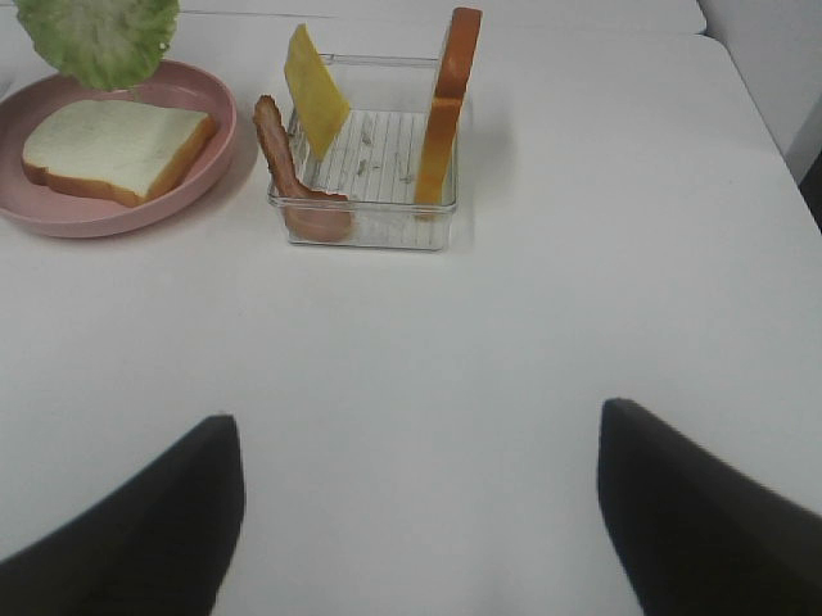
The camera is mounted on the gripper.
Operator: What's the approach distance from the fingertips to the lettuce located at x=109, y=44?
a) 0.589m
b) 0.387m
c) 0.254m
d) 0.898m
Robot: b)
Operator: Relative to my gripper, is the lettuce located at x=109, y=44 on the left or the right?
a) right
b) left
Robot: b)
